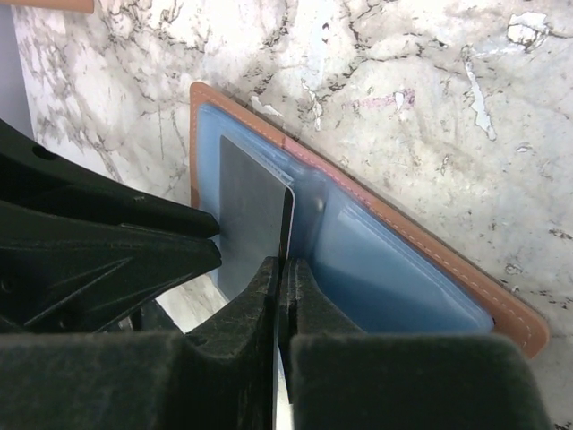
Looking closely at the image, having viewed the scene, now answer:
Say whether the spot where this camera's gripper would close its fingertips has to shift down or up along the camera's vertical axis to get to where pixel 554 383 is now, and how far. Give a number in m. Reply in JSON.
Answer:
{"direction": "down", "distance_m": 0.023}

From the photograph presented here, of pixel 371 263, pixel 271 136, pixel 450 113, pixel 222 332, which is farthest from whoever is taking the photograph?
pixel 271 136

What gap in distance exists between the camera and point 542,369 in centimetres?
9.5

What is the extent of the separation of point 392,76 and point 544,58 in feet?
0.13

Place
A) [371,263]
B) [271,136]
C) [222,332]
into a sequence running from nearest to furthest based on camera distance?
[222,332]
[371,263]
[271,136]

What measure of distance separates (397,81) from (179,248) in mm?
108

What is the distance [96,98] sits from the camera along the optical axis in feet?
1.02

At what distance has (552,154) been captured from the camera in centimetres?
8.4

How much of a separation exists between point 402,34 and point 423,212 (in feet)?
0.16

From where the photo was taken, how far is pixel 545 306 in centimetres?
9.1

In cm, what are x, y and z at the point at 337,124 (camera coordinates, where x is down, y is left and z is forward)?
(-3.0, -1.7, 12.9)

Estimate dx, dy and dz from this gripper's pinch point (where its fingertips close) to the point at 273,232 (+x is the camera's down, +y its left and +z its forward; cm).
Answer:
(-1.3, 0.5, 0.2)

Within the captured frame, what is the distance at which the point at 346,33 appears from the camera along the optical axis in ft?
0.39

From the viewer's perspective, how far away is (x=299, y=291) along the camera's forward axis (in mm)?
106

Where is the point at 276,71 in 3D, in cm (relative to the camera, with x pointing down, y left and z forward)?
(-5.4, 0.4, 14.7)

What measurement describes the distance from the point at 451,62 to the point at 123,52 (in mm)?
222

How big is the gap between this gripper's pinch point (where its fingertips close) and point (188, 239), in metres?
0.05

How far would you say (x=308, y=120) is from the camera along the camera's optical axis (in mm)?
139

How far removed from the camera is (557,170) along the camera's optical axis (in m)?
0.08

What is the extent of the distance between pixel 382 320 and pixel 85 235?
114mm

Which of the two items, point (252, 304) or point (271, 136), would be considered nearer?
point (252, 304)

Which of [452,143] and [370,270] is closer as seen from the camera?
[452,143]

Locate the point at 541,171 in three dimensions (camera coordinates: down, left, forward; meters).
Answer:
(-0.010, -0.059, 0.086)

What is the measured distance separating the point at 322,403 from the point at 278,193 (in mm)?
116

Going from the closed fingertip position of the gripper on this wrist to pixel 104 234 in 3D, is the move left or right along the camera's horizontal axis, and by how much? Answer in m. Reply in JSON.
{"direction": "left", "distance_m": 0.071}

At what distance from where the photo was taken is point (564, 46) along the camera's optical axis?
0.255 feet

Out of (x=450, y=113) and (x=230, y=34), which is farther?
(x=230, y=34)
